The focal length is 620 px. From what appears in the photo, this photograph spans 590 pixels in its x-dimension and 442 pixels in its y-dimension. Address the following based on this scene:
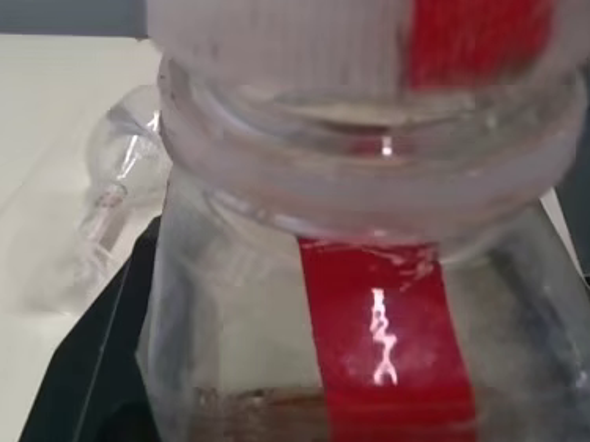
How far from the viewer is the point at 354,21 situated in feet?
0.203

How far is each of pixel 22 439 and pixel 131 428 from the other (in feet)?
0.033

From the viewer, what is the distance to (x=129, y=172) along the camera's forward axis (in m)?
0.382

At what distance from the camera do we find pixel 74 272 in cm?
32.4

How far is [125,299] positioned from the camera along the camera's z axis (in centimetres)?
7.1

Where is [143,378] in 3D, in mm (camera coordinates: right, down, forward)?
(-15, 16, 64)

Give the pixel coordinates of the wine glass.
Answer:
[109, 209]

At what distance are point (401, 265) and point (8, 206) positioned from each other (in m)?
0.351

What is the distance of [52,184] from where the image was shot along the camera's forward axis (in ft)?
1.239

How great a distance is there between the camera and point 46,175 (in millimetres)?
385

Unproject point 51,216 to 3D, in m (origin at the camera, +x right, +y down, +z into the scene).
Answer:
(-0.142, -0.003, 0.356)

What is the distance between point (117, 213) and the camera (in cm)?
35.7

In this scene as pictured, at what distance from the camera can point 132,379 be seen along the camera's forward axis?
0.064 m
